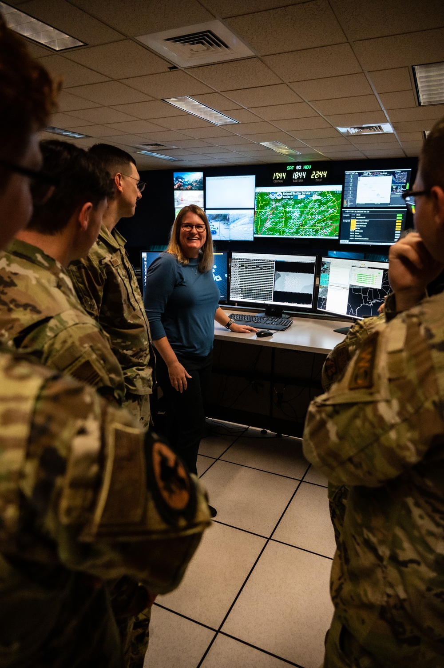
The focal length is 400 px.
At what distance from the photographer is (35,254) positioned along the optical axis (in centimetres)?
88

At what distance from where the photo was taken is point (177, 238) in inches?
91.4

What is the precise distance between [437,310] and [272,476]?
2.25 meters

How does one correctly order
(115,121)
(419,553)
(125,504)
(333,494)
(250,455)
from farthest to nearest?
1. (115,121)
2. (250,455)
3. (333,494)
4. (419,553)
5. (125,504)

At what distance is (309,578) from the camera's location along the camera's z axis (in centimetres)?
184

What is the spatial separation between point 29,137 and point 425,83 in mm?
3554

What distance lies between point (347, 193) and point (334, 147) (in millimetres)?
764

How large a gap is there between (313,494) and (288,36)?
2.71 meters

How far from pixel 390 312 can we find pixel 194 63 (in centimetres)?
270

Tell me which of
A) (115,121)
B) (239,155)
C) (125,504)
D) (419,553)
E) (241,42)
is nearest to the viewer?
(125,504)

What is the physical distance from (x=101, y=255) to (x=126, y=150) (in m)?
5.07

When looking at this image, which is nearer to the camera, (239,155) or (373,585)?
(373,585)

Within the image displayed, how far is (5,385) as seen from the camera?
393mm

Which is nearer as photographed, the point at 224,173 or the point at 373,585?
the point at 373,585

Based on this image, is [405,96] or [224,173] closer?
[405,96]

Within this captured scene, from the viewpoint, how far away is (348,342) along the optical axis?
3.64ft

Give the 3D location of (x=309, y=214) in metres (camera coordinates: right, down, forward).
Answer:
(1.31, -1.78, 6.02)

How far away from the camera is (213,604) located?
171 centimetres

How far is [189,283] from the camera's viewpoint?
2238 millimetres

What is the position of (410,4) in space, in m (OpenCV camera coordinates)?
(0.92, -1.61, 1.97)

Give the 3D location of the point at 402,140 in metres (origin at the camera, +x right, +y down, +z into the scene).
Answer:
(2.15, -2.30, 4.79)

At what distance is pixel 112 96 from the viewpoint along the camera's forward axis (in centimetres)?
350

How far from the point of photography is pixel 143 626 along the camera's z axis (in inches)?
48.2
